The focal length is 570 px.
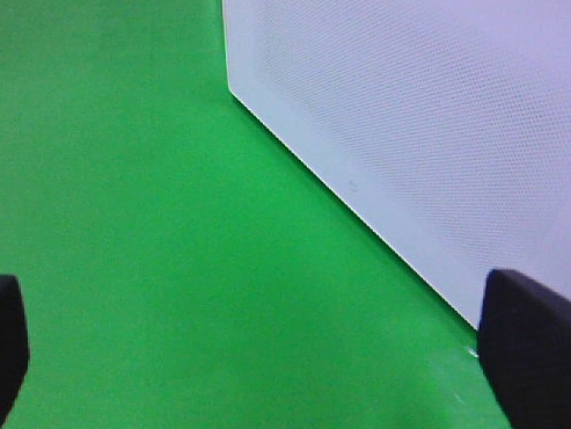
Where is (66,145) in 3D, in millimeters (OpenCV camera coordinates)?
(-197, -62, 502)

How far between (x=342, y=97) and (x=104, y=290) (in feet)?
0.715

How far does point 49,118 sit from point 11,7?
8.20 inches

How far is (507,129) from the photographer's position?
0.892 feet

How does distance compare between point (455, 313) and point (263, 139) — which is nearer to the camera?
point (455, 313)

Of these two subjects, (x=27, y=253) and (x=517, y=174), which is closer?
(x=517, y=174)

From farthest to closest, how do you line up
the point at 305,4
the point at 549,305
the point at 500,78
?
the point at 305,4, the point at 500,78, the point at 549,305

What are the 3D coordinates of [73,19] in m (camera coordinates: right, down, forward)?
(-0.238, -0.219, 0.617)

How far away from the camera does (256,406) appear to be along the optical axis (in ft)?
1.208

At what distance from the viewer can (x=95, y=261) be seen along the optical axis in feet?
1.412

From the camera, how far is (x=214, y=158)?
0.493 metres

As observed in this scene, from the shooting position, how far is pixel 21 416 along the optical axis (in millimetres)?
363

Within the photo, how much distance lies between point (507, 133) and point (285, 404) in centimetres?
21.0

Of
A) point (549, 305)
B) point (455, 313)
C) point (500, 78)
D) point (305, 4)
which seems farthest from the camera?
point (455, 313)

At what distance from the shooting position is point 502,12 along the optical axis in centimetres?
23.9

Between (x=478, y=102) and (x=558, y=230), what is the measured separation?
70 millimetres

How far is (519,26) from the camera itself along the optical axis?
0.236 metres

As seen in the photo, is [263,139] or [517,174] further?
[263,139]

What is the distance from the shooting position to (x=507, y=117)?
0.879ft

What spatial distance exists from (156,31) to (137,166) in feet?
0.640

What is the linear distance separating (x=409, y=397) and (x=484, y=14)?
0.236m

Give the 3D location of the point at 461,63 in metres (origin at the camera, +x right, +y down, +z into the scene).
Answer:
(0.083, -0.072, 0.272)

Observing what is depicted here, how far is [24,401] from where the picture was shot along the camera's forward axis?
1.209ft
